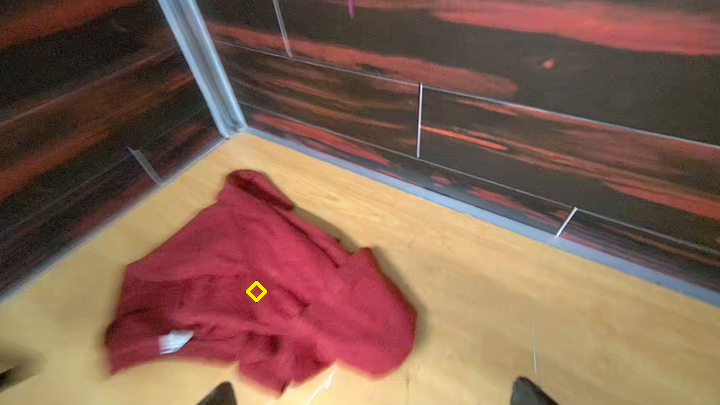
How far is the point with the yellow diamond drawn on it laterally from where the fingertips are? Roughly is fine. 13 centimeters left
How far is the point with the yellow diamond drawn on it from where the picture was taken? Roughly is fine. 34 centimeters
